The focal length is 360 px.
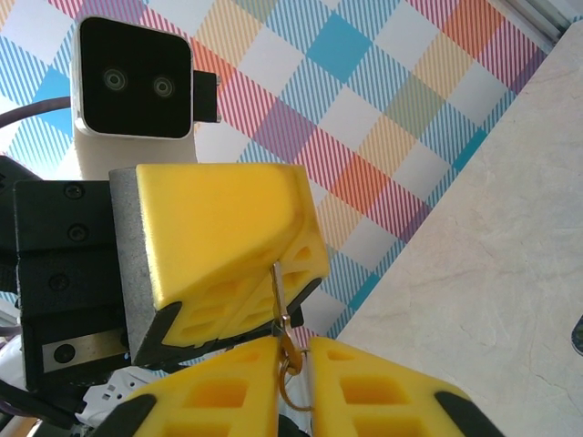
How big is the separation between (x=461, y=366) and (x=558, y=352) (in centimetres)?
10.6

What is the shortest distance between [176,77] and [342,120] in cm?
54.7

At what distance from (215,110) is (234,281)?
0.356ft

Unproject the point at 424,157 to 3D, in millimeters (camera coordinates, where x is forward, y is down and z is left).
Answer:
(687, -119, -263)

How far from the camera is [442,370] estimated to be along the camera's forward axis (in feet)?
1.38

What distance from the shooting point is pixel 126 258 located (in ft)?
0.32

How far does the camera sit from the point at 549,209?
0.41 metres

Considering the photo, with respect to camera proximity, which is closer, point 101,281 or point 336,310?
point 101,281

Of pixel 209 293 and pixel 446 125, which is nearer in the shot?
pixel 209 293

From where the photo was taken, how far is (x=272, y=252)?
78 millimetres

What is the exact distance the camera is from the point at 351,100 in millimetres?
652

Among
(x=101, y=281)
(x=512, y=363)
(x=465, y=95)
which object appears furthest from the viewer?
(x=465, y=95)

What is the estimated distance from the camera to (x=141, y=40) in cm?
13.8

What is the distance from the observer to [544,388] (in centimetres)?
31.4

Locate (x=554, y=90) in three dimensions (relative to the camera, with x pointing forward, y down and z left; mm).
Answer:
(527, -192, -397)

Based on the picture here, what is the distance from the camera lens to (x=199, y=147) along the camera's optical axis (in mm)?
647

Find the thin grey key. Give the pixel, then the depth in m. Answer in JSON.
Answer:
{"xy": [278, 291], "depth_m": 0.089}

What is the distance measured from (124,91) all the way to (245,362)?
11.3 centimetres
